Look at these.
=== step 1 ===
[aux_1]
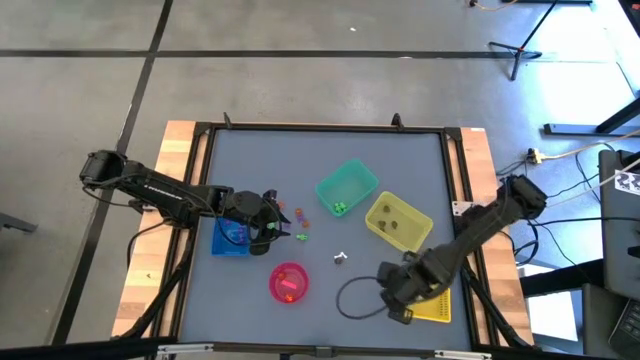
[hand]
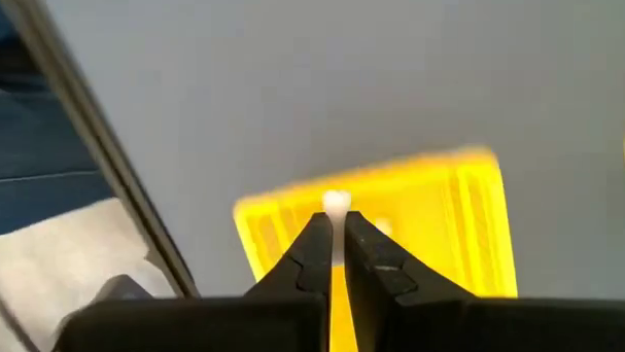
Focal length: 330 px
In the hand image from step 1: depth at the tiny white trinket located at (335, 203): 0.11 meters
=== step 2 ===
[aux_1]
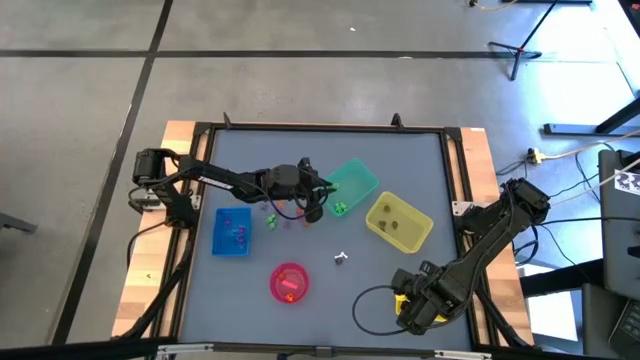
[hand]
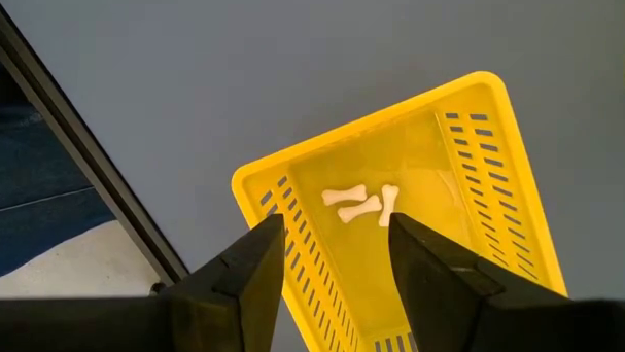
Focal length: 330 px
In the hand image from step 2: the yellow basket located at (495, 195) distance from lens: 0.15 meters
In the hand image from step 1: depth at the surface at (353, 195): 0.20 meters
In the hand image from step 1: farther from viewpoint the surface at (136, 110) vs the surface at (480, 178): the surface at (136, 110)
